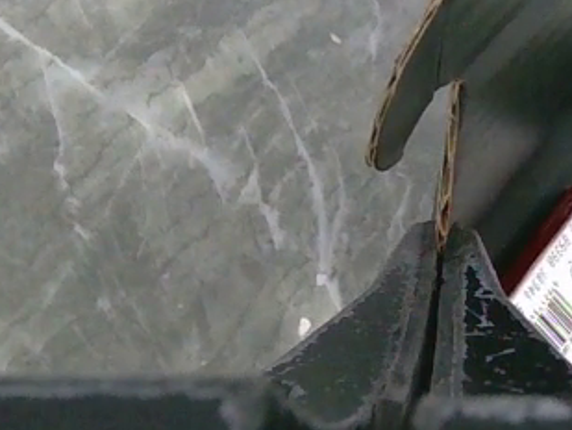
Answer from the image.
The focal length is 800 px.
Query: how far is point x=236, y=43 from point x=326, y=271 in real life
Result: Somewhere around 7.0 cm.
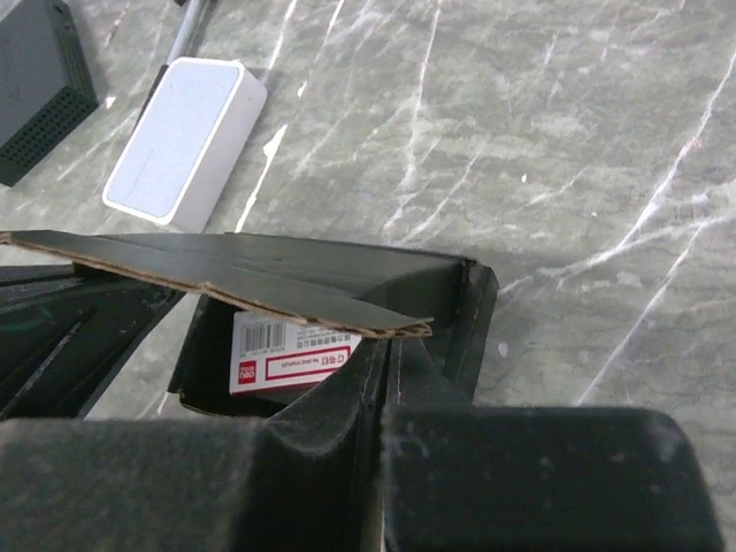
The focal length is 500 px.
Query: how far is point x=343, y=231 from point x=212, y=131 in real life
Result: Somewhere around 10.1 cm.
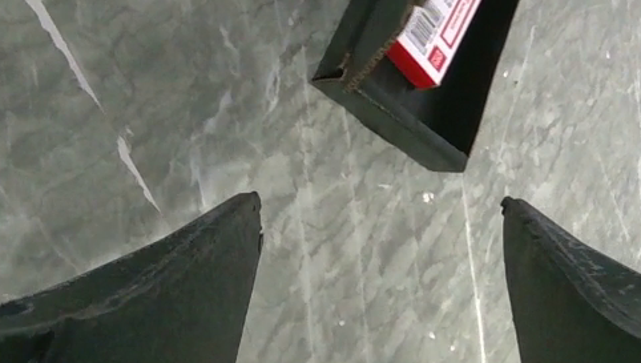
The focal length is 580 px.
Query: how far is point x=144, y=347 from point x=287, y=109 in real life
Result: Somewhere around 15.8 cm.
